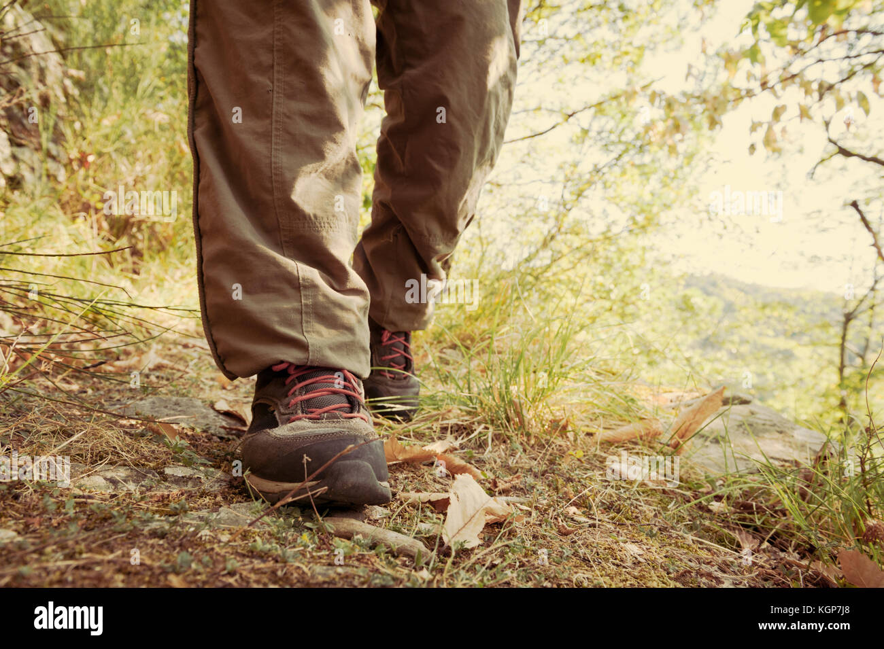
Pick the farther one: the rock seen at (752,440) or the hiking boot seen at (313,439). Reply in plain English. Measured from the camera, the farther of the rock seen at (752,440) and the hiking boot seen at (313,439) is the rock.
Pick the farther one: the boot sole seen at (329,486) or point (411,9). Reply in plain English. Measured from the camera, the farther of the boot sole seen at (329,486) and point (411,9) is point (411,9).
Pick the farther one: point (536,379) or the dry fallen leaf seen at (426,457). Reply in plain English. Measured from the camera, the farther of point (536,379) and the dry fallen leaf seen at (426,457) is point (536,379).
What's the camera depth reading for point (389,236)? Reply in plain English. The distance from the camera to point (389,236) is 29.0 inches.
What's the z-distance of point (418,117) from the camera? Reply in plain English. Relative to the camera, point (418,117) sits at a depth of 26.5 inches.
